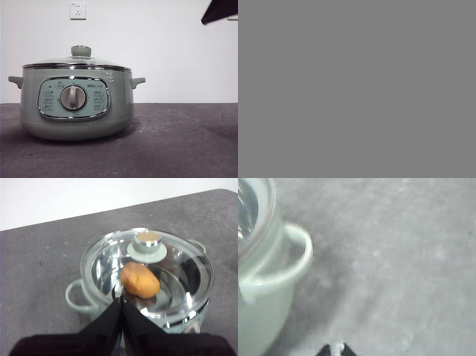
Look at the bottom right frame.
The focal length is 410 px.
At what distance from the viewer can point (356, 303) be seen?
424 mm

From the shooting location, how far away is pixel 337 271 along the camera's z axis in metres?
0.46

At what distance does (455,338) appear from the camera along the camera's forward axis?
394 mm

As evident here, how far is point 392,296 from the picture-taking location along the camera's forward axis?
432 millimetres

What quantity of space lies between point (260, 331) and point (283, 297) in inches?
1.41

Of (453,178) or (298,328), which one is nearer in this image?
(298,328)

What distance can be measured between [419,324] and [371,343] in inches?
2.09

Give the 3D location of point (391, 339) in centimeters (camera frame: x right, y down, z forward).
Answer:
(3.3, 7.0, 39.3)

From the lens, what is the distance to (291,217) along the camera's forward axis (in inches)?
20.75

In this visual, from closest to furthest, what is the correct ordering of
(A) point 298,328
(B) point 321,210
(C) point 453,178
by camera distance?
(A) point 298,328, (B) point 321,210, (C) point 453,178

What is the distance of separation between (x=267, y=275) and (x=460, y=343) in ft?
0.66

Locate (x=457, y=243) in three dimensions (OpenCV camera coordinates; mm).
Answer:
(119, -28, 493)

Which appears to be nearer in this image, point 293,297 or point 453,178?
point 293,297

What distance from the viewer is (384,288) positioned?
1.445 feet

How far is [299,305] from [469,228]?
9.25 inches

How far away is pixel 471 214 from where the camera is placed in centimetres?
53.3

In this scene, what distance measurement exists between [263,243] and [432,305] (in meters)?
0.20

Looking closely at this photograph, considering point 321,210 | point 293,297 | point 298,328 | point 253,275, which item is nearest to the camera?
point 253,275

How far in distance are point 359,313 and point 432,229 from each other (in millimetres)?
163

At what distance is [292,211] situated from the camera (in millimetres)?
535

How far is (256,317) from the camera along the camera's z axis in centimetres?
31.2

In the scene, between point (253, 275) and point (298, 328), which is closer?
point (253, 275)

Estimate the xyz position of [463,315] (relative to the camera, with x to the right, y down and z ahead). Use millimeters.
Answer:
(107, 49, 415)
